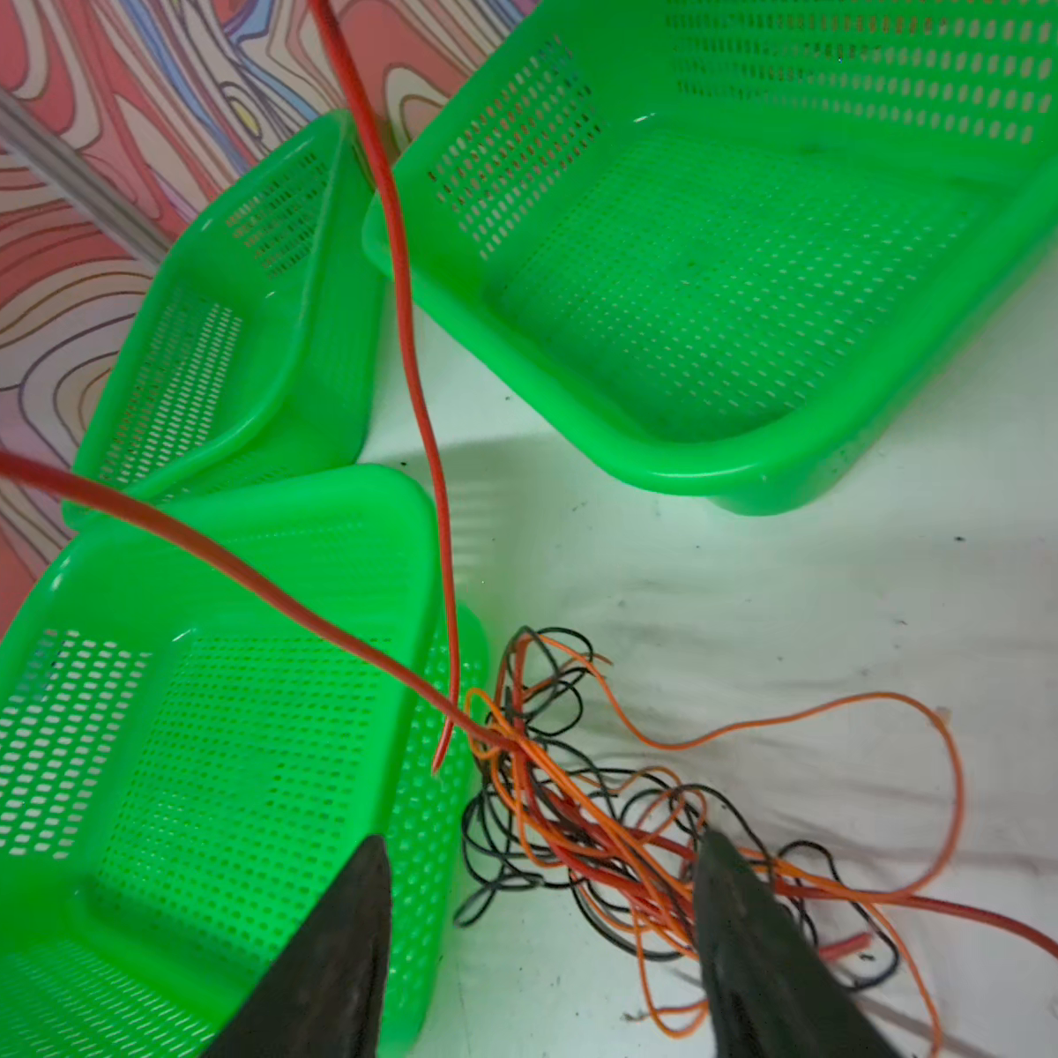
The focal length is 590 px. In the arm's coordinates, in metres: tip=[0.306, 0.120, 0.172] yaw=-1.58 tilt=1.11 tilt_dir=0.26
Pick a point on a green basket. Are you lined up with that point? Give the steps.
Green basket: pixel (726, 204)
Where the gripper would land if it went straight down: (740, 902)
Offset right in the image: about 0.064 m (as if seen from straight overhead; perspective puts the point's pixel left of the landing spot)
Offset up in the image: about 0.345 m
Image right, in the arm's axes = (cos(yaw), sin(yaw)) = (cos(-1.58), sin(-1.58)) = (-0.009, -1.000)
Image up, in the arm's axes = (-sin(yaw), cos(yaw)) = (1.000, -0.009)
Move = offset right * image right + offset up * image up = 0.064 * (-0.009, -1.000) + 0.345 * (1.000, -0.009) = (0.344, -0.067) m
Target = tip + move = (0.306, 0.120) + (0.344, -0.067) = (0.650, 0.053) m
Distance to move = sqrt(0.344^2 + (-0.067)^2) = 0.350 m
Lined up (within 0.02 m)? 0.350 >= 0.02, so no
